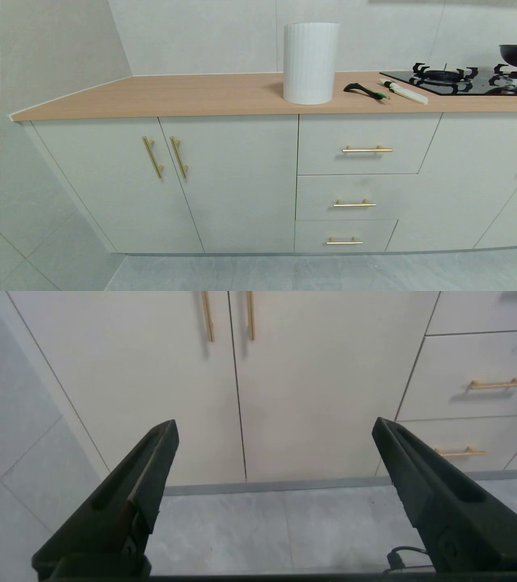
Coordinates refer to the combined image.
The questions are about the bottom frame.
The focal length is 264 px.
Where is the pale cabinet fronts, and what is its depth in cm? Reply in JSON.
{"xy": [324, 372], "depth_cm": 60.1}
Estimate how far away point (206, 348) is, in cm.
55.3
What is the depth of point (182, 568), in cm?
74.3
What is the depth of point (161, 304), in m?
0.495
